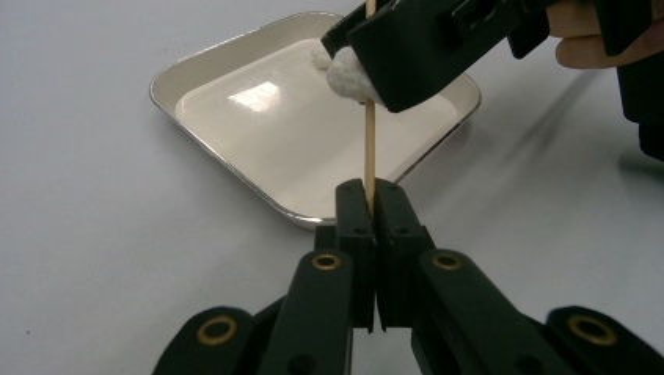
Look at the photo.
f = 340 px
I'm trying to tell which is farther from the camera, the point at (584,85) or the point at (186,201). point at (584,85)
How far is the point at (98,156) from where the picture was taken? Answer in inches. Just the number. 7.0
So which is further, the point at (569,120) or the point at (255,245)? point at (569,120)
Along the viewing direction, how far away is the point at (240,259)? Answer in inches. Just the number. 5.7
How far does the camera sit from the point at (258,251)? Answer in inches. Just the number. 5.8
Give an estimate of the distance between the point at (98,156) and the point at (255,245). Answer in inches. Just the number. 4.0
